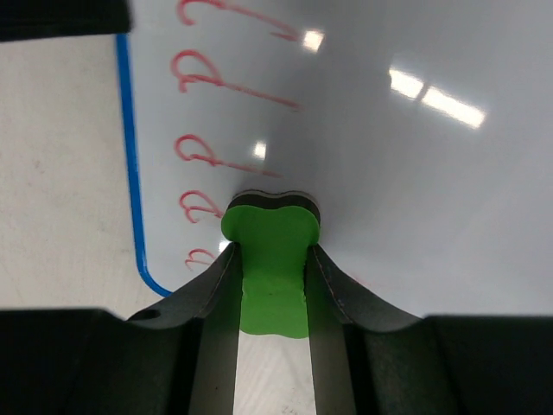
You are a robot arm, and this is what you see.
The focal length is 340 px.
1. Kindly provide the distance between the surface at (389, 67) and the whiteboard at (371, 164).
Roughly 3.6 centimetres.
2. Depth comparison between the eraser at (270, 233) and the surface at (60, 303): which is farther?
The surface at (60, 303).
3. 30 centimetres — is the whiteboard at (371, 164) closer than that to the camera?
Yes.
